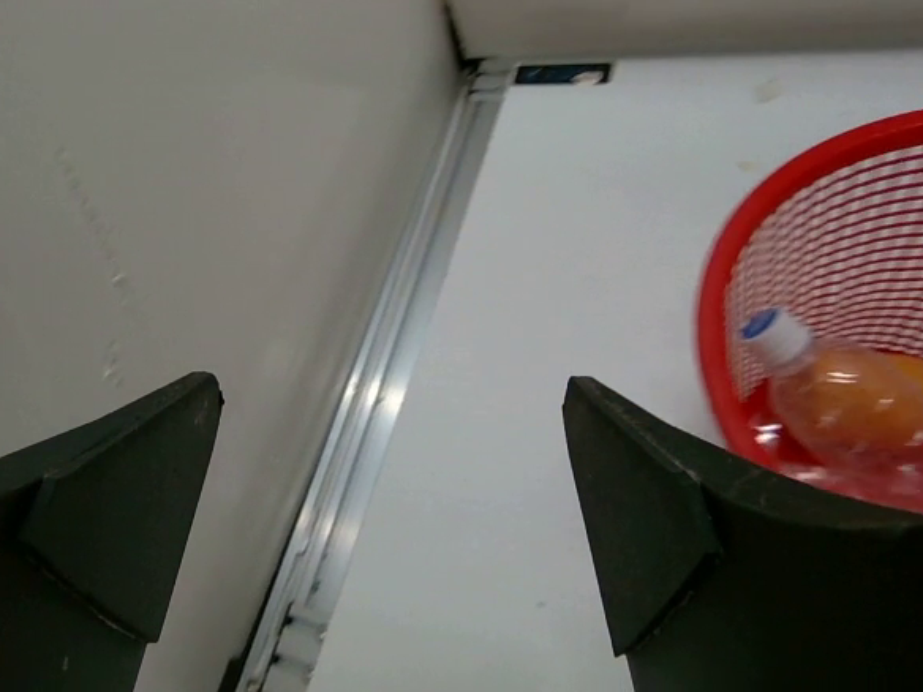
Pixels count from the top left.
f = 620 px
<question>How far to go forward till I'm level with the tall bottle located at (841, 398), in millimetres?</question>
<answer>It's 100mm.</answer>
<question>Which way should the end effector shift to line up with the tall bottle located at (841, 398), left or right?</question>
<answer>Right, no doubt.</answer>
